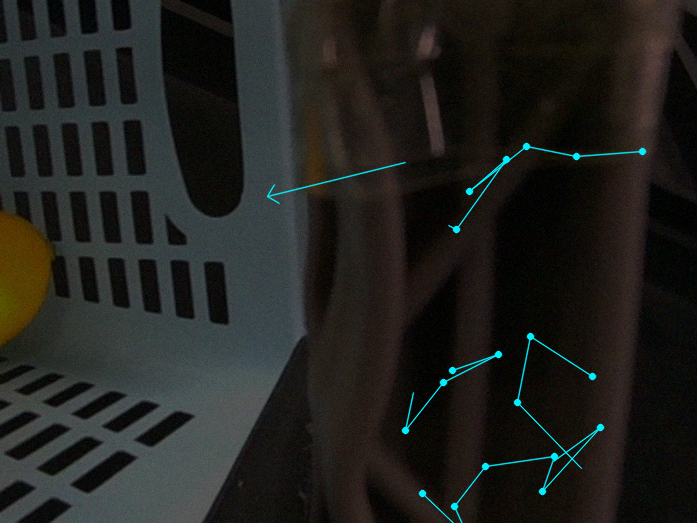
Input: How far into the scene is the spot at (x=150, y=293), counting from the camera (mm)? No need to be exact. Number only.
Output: 290
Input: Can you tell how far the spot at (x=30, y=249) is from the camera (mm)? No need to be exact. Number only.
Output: 288
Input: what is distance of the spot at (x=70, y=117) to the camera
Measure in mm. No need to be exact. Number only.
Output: 285
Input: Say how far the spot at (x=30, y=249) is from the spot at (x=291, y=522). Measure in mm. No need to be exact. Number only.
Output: 254
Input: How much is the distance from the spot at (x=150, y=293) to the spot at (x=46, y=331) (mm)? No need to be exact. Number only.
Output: 53
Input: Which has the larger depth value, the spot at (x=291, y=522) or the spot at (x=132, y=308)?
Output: spot at (x=132, y=308)
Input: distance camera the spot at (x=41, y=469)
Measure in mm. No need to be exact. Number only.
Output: 230
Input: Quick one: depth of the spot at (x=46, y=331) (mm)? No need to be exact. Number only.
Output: 301
